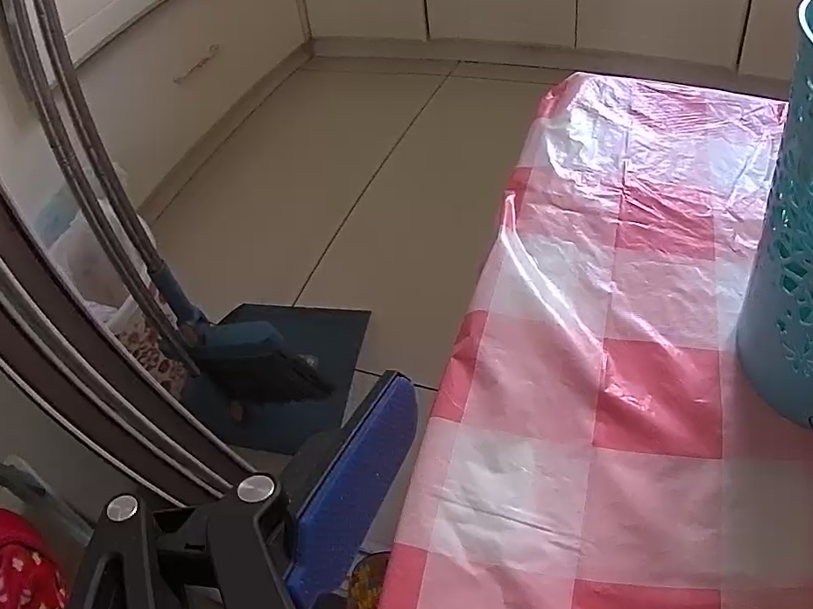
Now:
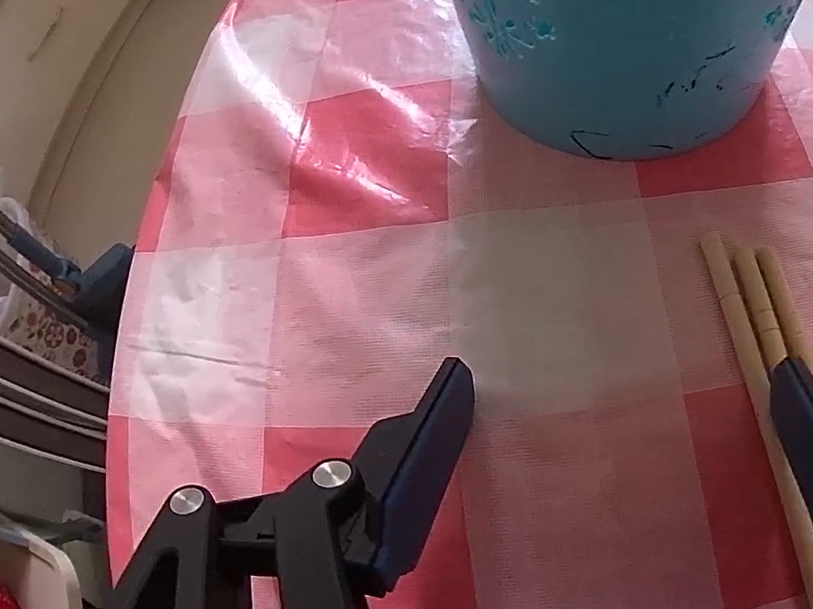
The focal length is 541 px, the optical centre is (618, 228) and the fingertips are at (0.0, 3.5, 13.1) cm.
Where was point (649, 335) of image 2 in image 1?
out of view
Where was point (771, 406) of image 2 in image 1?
out of view
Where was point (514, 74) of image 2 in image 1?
[792, 379]
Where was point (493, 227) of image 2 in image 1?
[752, 470]
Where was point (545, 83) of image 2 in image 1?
[811, 390]
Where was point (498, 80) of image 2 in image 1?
[769, 372]
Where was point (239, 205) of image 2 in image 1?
[549, 409]
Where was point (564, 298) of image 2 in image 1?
[792, 521]
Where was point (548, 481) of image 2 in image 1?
out of view
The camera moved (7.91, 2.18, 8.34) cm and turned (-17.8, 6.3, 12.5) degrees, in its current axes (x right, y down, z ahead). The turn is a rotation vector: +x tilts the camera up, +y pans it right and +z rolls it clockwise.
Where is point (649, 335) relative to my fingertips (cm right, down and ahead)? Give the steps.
Match in image 1: out of view, so can't triangulate
Estimated depth: about 13.3 cm
Right of the camera = (x - centre x) * depth / focal length = (649 - 618) * 13.3 / 541 = 0.8 cm
Down from the camera = (y - centre y) * depth / focal length = (335 - 228) * 13.3 / 541 = 2.6 cm
Offset = (right, down, depth) - fingertips = (0.8, 2.6, 13.3) - (0.0, 3.5, 13.1) = (0.8, -0.9, 0.2) cm
If I closed now, would that point be between the fingertips? yes
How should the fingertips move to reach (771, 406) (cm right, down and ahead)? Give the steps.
Match in image 1: out of view, so can't triangulate
Estimated depth: about 11.7 cm
Right of the camera: about 3.5 cm
Down from the camera: about 4.1 cm
Offset = (right, down, depth) - fingertips = (3.5, 4.1, 11.7) - (0.0, 3.5, 13.1) = (3.5, 0.6, -1.4) cm
If I closed now, would that point be between the fingertips? maybe
